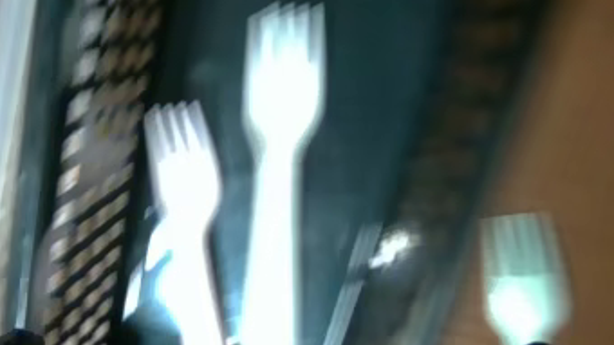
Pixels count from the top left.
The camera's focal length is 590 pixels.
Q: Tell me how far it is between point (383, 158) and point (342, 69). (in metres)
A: 0.039 m
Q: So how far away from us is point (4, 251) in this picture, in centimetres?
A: 16.6 cm
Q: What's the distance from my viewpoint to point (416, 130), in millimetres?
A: 235 mm
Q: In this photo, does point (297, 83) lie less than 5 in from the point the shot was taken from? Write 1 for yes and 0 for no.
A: 0
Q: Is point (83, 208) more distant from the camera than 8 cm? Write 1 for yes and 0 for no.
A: 1
